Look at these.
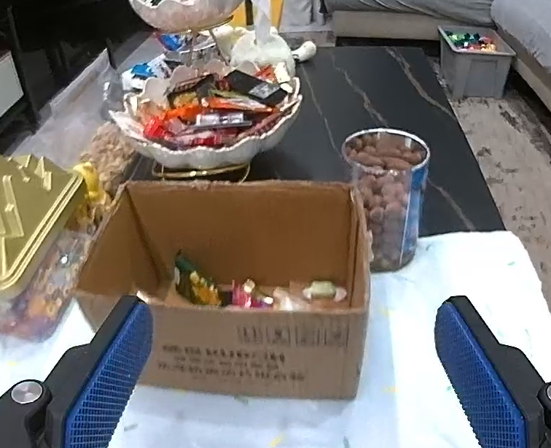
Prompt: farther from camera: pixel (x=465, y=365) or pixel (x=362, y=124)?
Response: Pixel (x=362, y=124)

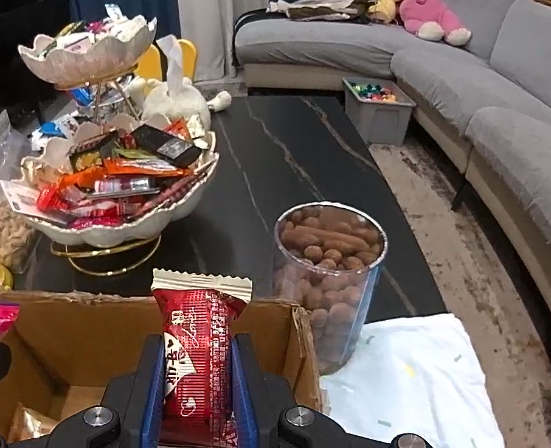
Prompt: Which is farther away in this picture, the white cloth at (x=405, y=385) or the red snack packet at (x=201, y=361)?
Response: The white cloth

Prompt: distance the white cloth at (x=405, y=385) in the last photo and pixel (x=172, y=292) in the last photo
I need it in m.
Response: 0.314 m

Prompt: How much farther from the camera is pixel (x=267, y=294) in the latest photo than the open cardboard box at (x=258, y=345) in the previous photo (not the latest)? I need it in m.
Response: 0.098 m

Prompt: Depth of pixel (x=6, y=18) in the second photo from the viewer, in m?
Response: 1.273 m

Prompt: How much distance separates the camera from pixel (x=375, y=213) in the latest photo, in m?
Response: 0.568 m

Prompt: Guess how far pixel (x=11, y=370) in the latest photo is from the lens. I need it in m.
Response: 0.231 m

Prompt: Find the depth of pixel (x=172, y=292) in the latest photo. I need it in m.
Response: 0.117 m

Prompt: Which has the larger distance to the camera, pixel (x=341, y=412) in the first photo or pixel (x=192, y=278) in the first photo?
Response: Pixel (x=192, y=278) in the first photo

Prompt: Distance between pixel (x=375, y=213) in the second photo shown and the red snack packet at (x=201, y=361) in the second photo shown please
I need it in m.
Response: 0.500 m

